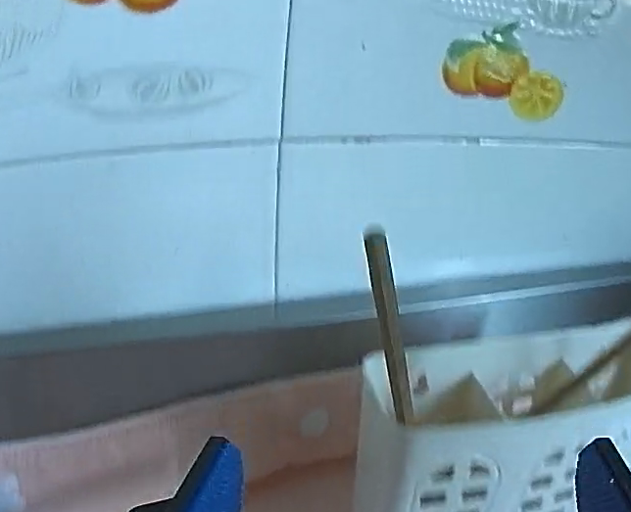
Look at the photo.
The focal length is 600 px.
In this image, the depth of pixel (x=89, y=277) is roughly 14 in.
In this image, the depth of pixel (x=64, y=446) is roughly 14 in.
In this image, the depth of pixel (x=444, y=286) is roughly 17 in.
